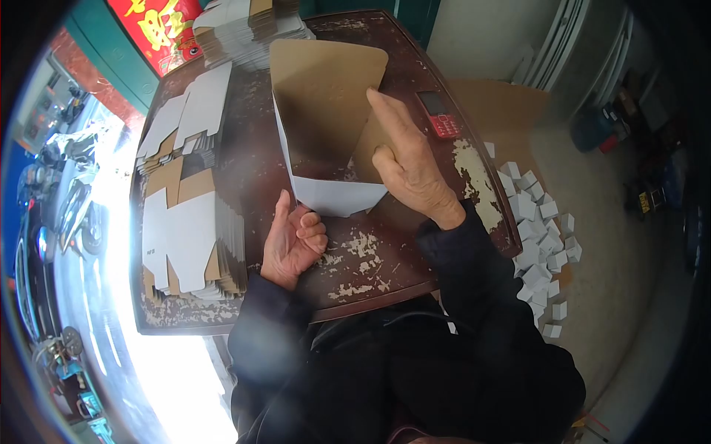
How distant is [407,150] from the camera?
0.201 meters

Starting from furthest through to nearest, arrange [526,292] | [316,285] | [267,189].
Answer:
[526,292] → [267,189] → [316,285]

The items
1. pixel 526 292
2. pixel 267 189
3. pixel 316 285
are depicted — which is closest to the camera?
pixel 316 285

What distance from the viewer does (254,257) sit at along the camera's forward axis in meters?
0.377

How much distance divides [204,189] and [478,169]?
50.9 centimetres

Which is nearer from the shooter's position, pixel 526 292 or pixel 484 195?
pixel 484 195

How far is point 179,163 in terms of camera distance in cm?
33.3

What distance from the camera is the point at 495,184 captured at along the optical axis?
389 mm

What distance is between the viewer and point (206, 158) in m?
0.383

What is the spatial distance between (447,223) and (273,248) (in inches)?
8.75

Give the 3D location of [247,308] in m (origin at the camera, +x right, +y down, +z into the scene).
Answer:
(-0.148, 0.125, 0.288)

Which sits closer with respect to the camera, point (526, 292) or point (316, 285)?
point (316, 285)

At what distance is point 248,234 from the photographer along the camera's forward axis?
0.380 m

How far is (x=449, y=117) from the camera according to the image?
1.364ft

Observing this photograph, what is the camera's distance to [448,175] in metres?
0.406

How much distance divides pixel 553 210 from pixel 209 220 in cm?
157.9

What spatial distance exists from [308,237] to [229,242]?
5.33 inches

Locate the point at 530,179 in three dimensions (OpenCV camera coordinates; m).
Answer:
(1.099, -0.258, 1.062)

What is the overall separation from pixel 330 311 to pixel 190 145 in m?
0.397

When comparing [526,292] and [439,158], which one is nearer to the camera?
[439,158]

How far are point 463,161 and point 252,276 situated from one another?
1.433 ft

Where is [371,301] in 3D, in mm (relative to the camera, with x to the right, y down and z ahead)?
(34, 127, 345)

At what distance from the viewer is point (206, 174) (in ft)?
1.042
